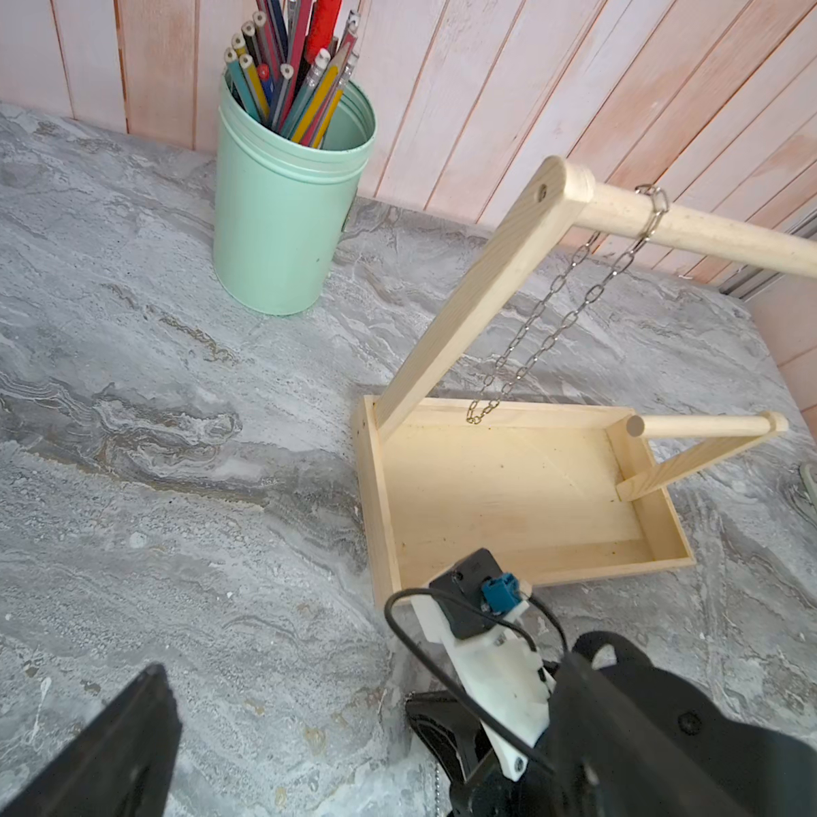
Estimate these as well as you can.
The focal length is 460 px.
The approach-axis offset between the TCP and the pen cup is 279 mm.
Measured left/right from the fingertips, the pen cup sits 52 mm left.
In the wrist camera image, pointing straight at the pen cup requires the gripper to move up.
